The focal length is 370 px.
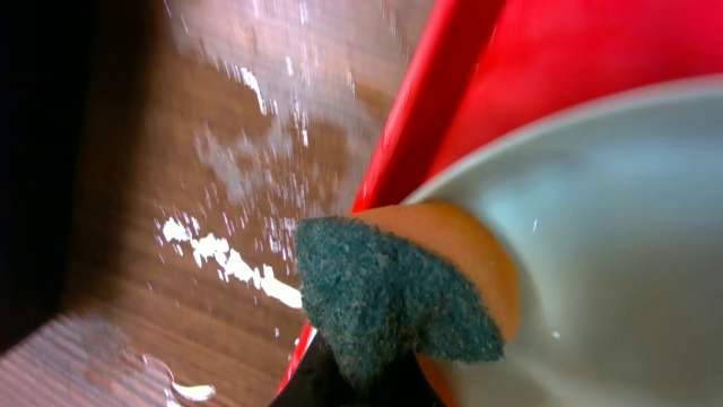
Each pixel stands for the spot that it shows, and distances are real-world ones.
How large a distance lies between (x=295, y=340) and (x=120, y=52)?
0.111 m

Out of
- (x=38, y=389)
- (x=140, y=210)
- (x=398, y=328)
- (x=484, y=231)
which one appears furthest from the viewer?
(x=38, y=389)

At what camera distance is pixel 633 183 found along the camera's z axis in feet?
0.286

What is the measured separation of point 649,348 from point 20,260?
0.190 meters

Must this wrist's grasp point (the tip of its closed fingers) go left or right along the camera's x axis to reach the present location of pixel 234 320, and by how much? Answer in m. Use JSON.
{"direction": "left", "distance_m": 0.044}

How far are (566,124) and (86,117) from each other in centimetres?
14.8

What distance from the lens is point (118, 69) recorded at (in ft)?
0.387

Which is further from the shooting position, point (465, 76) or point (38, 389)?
point (38, 389)

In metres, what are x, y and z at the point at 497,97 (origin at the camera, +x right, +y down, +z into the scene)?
(0.035, -0.027, 0.094)

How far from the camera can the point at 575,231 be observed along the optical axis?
3.66 inches

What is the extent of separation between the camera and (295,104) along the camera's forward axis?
0.354 ft

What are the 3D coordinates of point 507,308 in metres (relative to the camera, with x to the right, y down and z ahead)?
(0.037, 0.027, 0.094)

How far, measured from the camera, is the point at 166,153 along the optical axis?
121 mm

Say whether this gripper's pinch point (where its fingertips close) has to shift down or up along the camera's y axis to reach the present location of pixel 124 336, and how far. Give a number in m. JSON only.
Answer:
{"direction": "down", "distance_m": 0.018}

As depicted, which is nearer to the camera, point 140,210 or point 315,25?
point 315,25

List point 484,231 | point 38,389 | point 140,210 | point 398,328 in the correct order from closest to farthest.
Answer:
point 398,328
point 484,231
point 140,210
point 38,389

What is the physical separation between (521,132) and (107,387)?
18.5 centimetres

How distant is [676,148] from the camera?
8.3 centimetres

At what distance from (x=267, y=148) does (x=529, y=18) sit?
0.079 m

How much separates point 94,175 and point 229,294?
0.211 ft

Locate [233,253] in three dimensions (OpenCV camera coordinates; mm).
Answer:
(-44, 17, 124)

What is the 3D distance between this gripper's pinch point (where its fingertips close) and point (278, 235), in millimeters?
42

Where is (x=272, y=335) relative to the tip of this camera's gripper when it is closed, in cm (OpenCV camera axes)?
(-3.0, 1.2, 3.3)

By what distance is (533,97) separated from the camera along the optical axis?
9.2 cm

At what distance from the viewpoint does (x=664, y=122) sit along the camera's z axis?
82 mm

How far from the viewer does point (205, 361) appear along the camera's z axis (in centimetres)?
13.7
